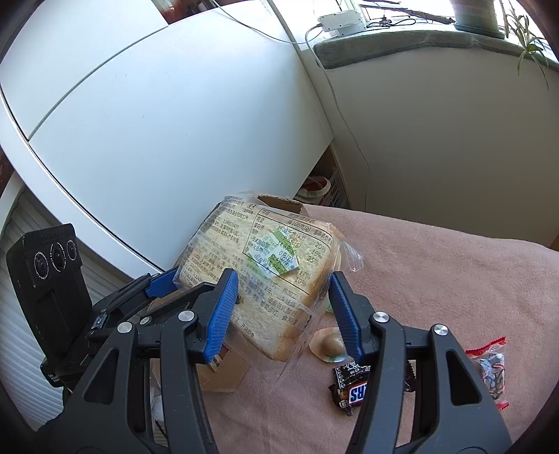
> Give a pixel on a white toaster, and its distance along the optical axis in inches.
The camera can't see the white toaster from here.
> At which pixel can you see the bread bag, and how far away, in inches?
x=266, y=276, 4.1 in
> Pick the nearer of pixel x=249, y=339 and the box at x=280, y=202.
pixel x=249, y=339
